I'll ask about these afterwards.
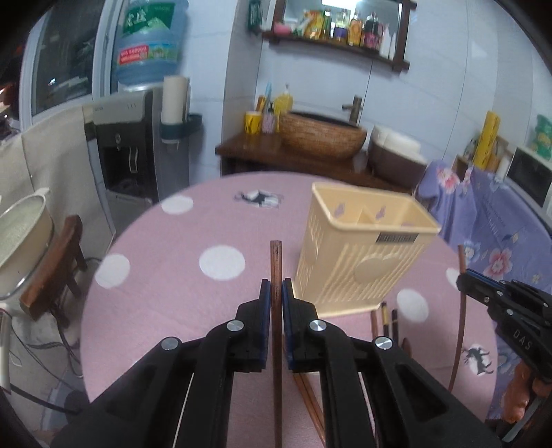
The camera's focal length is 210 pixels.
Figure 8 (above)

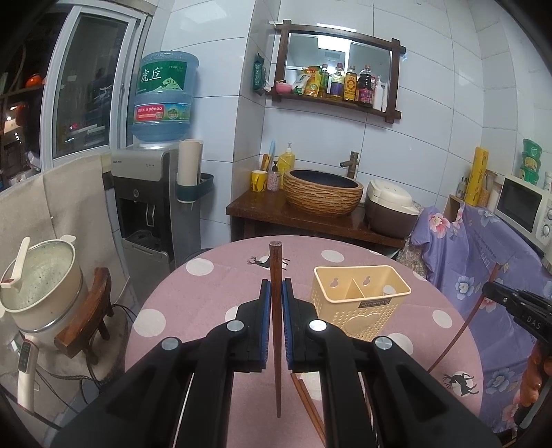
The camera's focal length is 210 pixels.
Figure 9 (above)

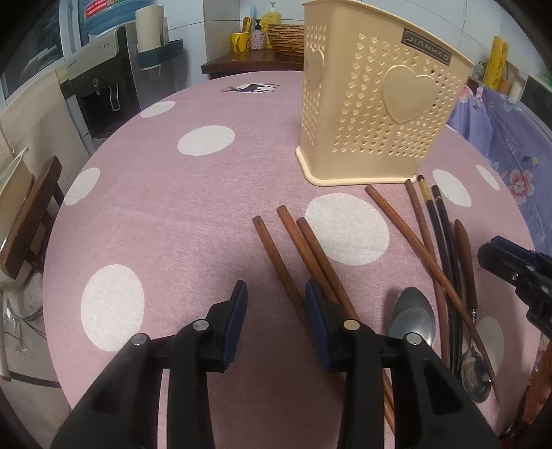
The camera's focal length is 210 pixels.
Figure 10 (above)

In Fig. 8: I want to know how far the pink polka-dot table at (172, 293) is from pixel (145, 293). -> 42mm
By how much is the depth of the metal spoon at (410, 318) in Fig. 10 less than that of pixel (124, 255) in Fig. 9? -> 756mm
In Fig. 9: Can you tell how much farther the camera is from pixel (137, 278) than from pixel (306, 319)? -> 820mm
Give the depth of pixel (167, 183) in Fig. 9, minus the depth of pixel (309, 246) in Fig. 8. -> 468mm
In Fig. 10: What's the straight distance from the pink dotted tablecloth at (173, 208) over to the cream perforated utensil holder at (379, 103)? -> 184mm
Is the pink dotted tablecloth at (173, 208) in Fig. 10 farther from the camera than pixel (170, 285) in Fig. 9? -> no
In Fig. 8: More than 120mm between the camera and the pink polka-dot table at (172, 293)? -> yes
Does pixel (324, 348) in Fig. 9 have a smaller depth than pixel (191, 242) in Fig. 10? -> yes
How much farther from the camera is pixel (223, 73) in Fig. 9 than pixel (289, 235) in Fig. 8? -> 315mm
